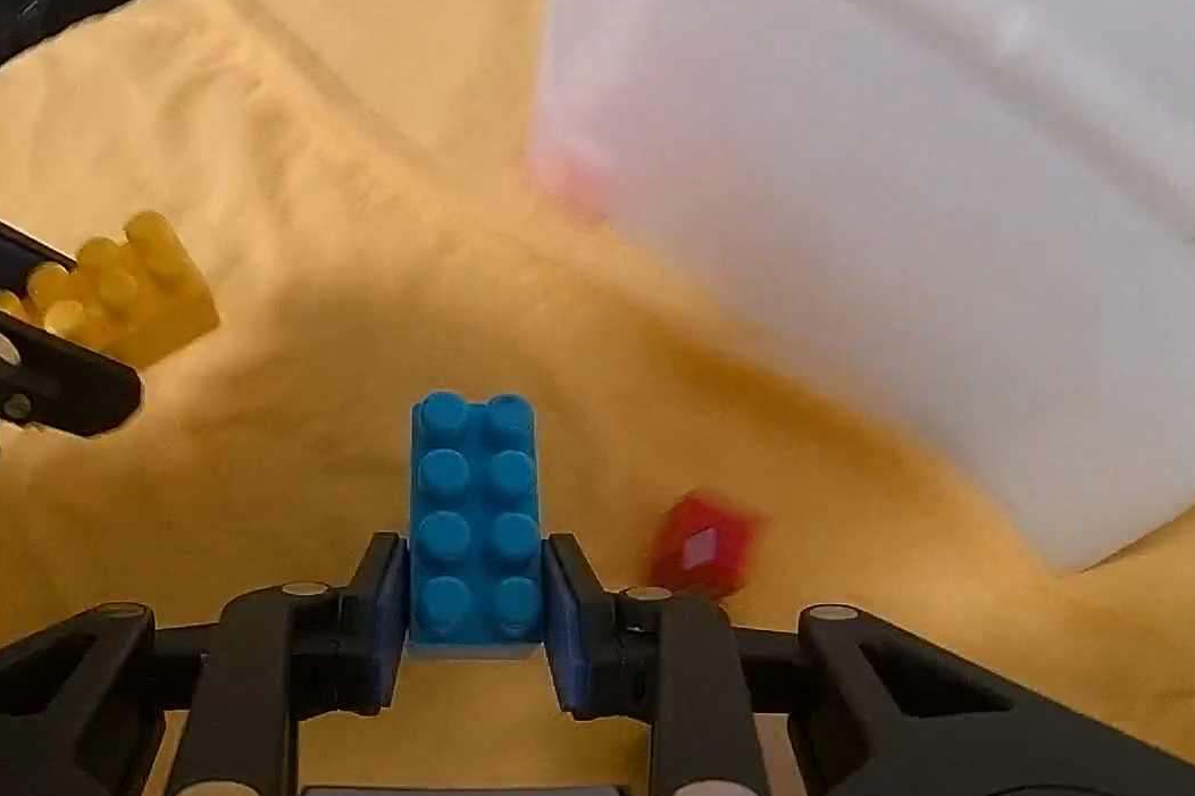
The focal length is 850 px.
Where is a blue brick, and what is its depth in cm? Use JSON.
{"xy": [473, 550], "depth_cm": 13.6}
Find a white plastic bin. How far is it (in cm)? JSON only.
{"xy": [934, 119], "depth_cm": 16.5}
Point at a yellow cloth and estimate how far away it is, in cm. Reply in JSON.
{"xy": [322, 105], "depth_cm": 28.3}
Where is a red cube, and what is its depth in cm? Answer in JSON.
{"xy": [700, 550], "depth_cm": 19.1}
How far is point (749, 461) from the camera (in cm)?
22.5
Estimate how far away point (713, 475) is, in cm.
22.2
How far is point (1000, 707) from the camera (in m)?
0.065
